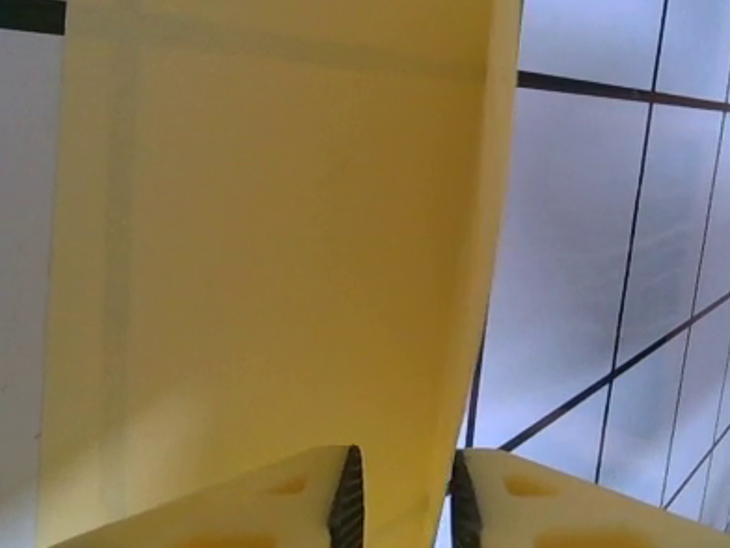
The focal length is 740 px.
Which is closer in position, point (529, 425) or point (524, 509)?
point (524, 509)

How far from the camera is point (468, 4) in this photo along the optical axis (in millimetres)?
147

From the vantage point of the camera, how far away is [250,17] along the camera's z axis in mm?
106

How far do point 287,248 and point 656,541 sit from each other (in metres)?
0.073

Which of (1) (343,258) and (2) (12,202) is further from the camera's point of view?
(1) (343,258)

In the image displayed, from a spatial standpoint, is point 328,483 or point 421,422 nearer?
point 328,483

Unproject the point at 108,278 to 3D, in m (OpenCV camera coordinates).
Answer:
(-0.033, 0.000, 0.098)

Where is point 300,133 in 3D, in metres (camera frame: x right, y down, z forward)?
(-0.010, -0.023, 0.118)

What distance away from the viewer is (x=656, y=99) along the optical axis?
0.245m

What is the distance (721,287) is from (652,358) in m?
0.104

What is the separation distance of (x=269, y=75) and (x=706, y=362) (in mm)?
348

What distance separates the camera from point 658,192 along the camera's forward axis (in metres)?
0.267

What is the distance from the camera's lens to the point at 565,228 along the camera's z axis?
20.7 cm

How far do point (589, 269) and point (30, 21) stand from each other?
0.184 metres

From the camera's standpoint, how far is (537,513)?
74 millimetres

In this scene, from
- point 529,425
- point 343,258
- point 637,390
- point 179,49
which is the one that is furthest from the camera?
point 637,390

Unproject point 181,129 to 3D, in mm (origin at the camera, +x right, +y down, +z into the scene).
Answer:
(-25, -20, 101)

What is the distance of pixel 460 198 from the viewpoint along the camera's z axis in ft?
0.526

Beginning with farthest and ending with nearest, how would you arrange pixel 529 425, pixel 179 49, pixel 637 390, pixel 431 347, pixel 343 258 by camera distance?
pixel 637 390 → pixel 529 425 → pixel 431 347 → pixel 343 258 → pixel 179 49

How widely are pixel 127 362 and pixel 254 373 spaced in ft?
0.081

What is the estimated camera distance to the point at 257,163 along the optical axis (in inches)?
4.45

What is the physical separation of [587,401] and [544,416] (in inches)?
1.37

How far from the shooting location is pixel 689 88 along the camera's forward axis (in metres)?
0.273
